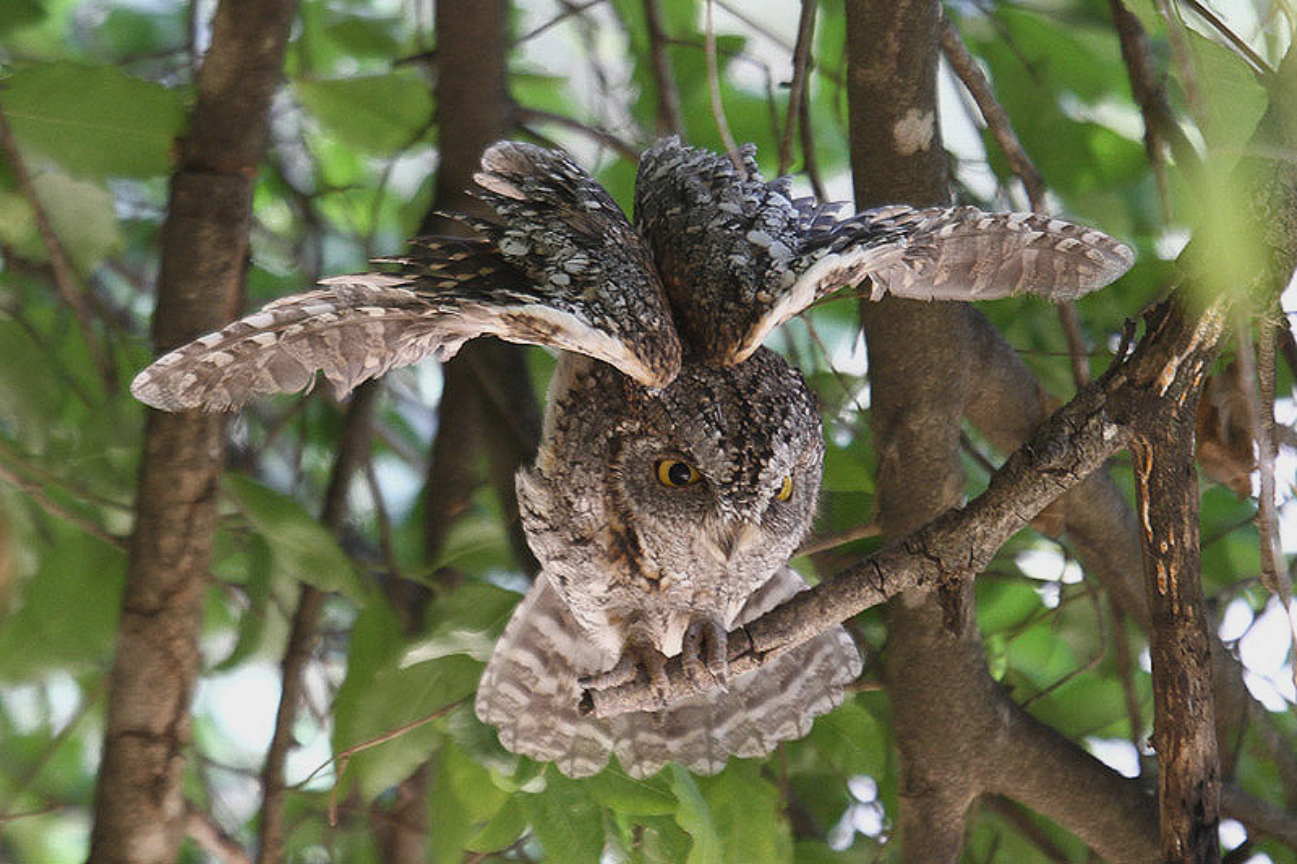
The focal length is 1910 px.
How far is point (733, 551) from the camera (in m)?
0.815
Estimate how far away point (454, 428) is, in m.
1.185
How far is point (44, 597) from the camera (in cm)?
102.9
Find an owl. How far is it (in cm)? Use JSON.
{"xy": [642, 415], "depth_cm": 81.9}
